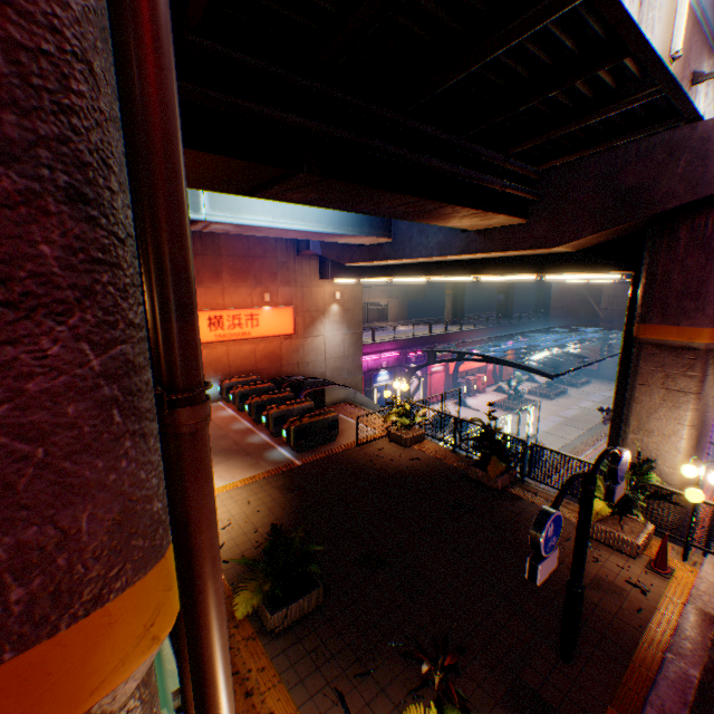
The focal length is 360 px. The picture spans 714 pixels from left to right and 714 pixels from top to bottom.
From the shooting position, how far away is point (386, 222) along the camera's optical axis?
14.0 meters

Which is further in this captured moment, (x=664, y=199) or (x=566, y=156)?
(x=566, y=156)

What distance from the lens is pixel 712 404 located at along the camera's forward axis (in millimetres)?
9539

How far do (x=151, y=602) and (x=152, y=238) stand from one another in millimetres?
1376

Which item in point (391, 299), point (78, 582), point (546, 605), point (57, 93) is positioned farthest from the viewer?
point (391, 299)

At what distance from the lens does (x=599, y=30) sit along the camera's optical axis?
16.7 feet

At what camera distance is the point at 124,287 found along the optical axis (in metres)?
1.12

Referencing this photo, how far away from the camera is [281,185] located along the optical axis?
6422mm

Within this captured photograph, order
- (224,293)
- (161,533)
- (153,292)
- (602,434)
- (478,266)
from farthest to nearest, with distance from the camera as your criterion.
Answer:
(602,434), (224,293), (478,266), (153,292), (161,533)

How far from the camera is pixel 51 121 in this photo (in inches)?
35.6

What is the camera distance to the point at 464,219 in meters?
9.84

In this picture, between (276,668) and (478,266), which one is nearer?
(276,668)

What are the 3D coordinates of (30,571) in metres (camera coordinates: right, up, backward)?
(-0.89, -0.59, -0.97)

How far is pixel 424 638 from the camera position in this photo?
6070mm

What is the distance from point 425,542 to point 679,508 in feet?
19.2

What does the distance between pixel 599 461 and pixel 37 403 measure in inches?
248

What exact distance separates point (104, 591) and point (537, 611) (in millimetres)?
7866

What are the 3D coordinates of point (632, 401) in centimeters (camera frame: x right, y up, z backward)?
(709, -114, -920)

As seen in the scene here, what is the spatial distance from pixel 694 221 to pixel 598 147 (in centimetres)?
266

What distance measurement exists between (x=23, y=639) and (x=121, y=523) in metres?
0.33

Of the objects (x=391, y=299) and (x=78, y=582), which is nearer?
(x=78, y=582)

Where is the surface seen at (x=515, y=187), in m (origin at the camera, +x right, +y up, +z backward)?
(3.96, 4.21, -8.89)

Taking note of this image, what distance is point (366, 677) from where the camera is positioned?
547cm
